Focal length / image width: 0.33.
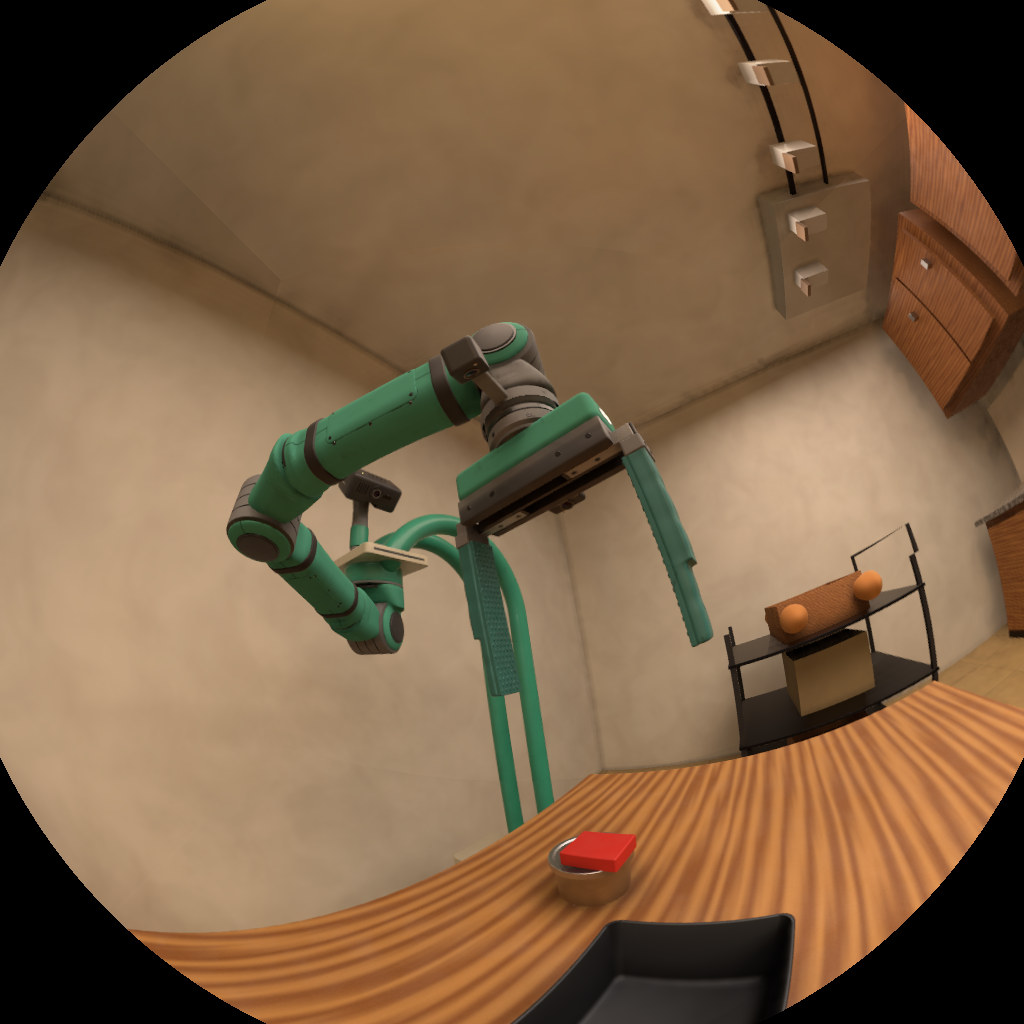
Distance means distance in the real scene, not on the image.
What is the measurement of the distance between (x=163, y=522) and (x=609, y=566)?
298.6 cm

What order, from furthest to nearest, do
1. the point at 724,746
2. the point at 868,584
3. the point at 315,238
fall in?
the point at 724,746 > the point at 315,238 > the point at 868,584

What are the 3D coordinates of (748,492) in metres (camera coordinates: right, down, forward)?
(1.880, -0.155, 2.271)

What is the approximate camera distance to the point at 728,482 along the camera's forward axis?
2.396m

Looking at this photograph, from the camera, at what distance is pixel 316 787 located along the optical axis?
32.22 inches

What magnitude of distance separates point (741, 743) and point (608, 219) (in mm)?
2570

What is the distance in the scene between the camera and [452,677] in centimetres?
158.7

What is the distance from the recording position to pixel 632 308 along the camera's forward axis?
6.097 feet

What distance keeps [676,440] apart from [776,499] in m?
1.037

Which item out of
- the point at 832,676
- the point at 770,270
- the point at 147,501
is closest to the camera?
the point at 147,501

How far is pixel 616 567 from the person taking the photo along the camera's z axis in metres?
2.827

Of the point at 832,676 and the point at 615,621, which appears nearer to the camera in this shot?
the point at 832,676

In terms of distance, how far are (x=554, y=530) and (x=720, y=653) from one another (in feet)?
5.968

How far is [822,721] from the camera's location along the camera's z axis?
786mm

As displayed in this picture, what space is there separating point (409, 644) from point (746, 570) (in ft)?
7.736

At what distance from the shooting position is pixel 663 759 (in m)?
2.047

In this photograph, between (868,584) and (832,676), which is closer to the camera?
(868,584)

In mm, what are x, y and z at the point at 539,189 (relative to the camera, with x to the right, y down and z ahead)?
(134, -1567, 1136)

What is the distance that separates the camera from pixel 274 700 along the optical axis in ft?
2.864

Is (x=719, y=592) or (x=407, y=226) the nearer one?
(x=407, y=226)

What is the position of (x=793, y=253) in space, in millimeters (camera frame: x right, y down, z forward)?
(1758, -1615, 1167)

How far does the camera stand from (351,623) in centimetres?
60.5

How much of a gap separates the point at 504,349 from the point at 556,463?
0.129 metres
